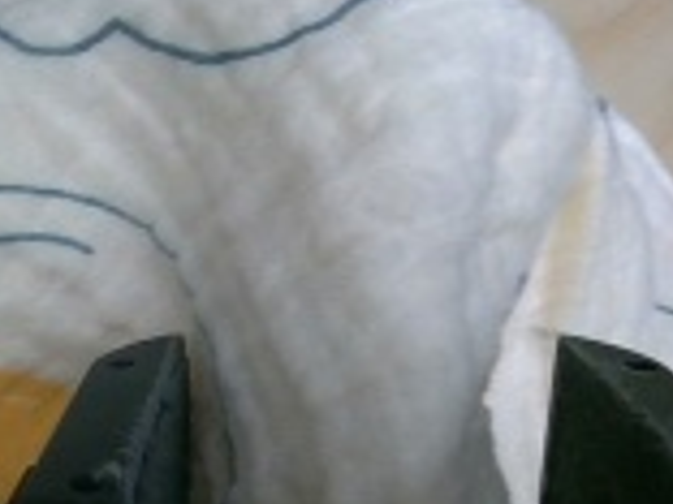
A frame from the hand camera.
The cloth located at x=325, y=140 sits 93 mm from the camera.
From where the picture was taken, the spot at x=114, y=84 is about 100 mm away.
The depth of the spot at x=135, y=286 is 97 mm.
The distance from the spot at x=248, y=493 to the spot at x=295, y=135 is 35 mm.
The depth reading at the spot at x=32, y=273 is 98 mm.
